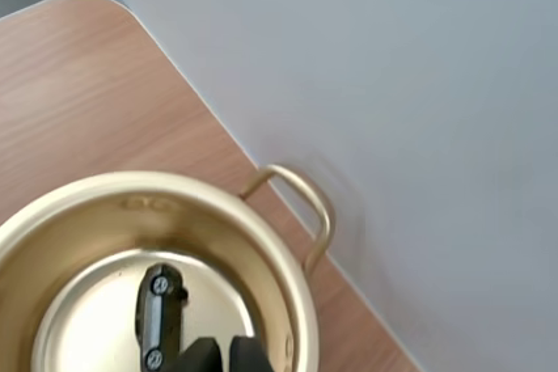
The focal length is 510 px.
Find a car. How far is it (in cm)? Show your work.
Location: (157, 321)
Edge pixels: (135, 319), (182, 325)
Apparent size = √((182 - 135)² + (325 - 319)²) = 47 px
Real size ≈ 2.6 cm
Distance = focal length × real size / apparent size = 510 × 2.6 / 47 = 28.2 cm
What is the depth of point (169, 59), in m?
0.372
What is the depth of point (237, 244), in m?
0.267
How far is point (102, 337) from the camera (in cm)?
29.0
